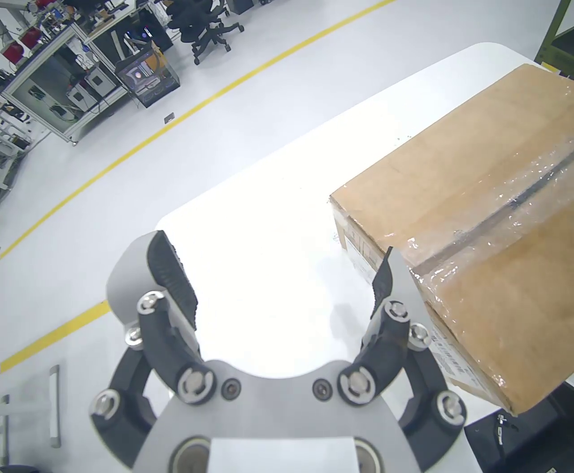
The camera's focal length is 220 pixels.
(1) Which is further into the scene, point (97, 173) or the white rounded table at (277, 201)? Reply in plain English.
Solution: Point (97, 173) is more distant.
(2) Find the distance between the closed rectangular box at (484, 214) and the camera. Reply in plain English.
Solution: Its depth is about 7.2 inches.
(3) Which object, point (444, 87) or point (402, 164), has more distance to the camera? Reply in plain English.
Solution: It would be point (444, 87).
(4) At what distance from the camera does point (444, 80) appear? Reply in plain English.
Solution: Depth: 17.8 inches.
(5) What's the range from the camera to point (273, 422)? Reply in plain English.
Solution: Depth: 2.1 inches.
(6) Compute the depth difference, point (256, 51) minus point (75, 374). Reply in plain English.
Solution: Around 33.3 inches, I think.
